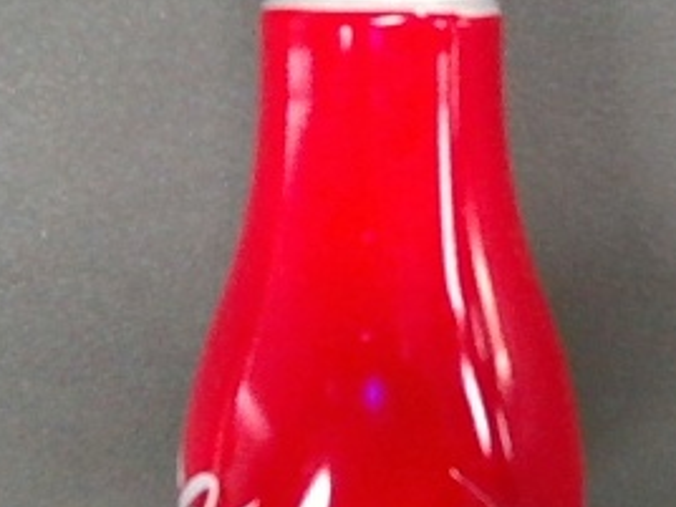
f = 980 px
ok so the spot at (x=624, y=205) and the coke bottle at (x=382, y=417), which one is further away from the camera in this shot the spot at (x=624, y=205)
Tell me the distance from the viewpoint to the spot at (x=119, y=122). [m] 0.141 m
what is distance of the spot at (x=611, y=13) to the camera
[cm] 13.1 cm
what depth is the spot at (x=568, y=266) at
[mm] 140 mm
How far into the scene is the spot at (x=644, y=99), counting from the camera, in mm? 134 mm
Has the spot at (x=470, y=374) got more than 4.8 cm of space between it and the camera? yes
